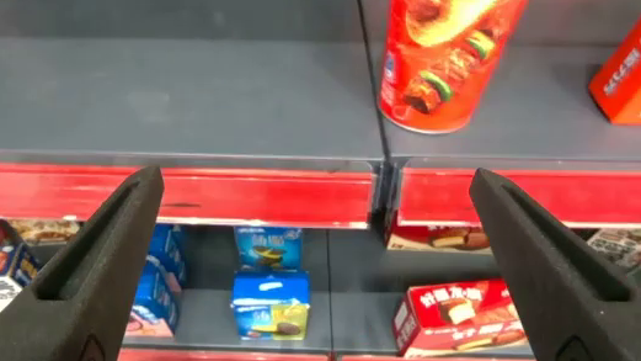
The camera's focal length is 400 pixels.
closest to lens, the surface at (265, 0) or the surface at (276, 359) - The surface at (265, 0)
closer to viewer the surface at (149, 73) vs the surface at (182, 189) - The surface at (182, 189)
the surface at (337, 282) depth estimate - 0.603m
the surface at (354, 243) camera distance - 0.646m
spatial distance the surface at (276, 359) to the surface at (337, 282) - 0.142m
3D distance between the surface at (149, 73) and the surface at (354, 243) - 0.431m
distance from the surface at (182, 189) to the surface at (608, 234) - 0.575m
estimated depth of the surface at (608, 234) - 0.567m
